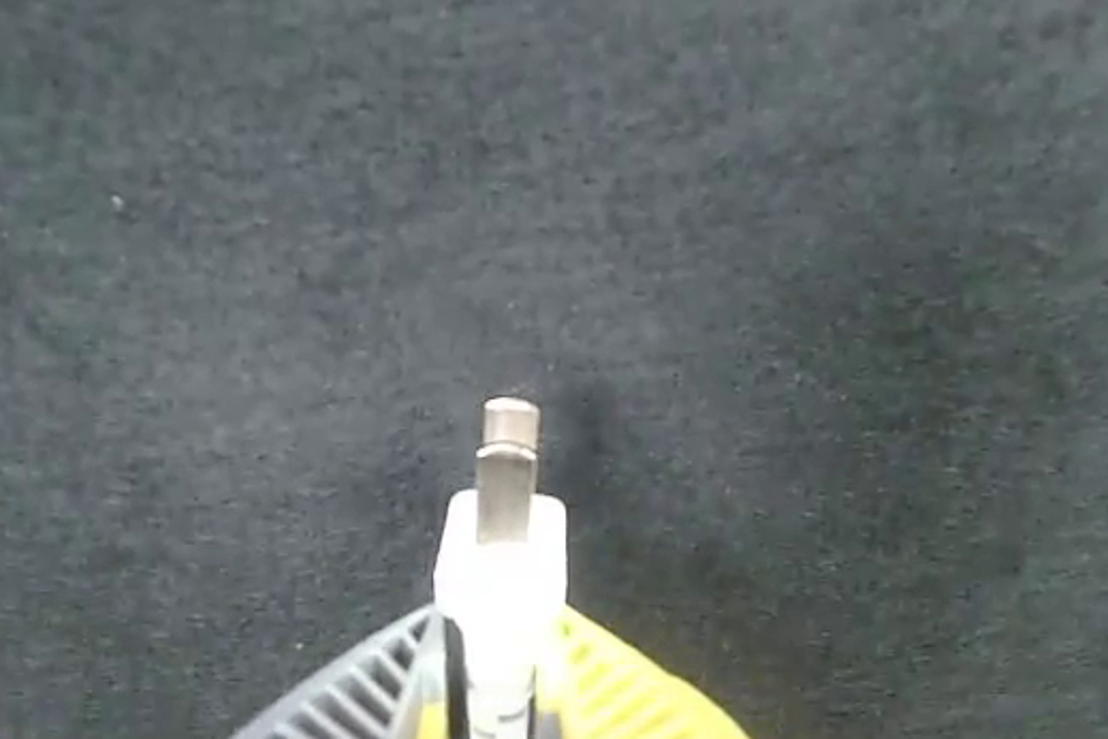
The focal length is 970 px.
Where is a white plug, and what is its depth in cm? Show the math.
Location: (504, 545)
Edge pixels: (436, 594), (564, 594)
Apparent size = 564 - 436 = 128 px
Real size ~ 1.6 cm
Distance = focal length * real size / apparent size = 970 * 1.6 / 128 = 12.1 cm
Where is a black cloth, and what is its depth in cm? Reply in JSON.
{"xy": [846, 274], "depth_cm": 13.4}
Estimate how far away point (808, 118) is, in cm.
12.5
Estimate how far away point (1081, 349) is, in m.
0.139
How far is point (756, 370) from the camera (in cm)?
14.1
